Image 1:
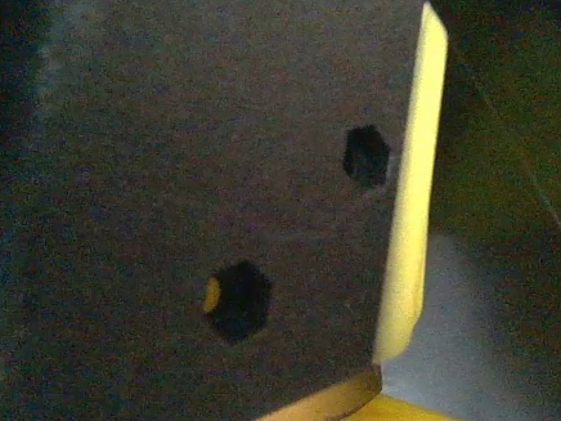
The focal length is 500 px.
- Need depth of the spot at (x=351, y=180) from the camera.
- 40 mm
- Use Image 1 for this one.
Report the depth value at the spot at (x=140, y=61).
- 29 mm
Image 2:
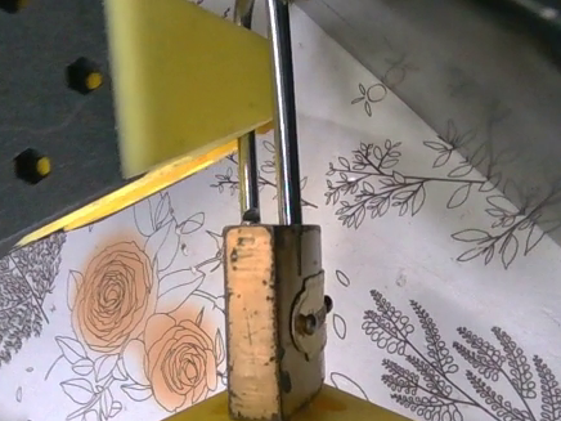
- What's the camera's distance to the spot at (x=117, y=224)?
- 182 mm
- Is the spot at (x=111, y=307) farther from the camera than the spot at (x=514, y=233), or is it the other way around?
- The spot at (x=111, y=307)
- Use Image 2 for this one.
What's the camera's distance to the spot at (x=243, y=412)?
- 72 mm
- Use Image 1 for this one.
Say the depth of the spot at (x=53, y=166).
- 26 mm
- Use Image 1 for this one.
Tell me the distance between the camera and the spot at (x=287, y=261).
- 35 mm
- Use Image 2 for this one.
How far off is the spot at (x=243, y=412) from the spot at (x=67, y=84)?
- 59 mm
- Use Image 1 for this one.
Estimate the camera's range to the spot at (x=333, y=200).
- 38 mm
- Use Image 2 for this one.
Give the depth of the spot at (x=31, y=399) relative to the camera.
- 178 mm
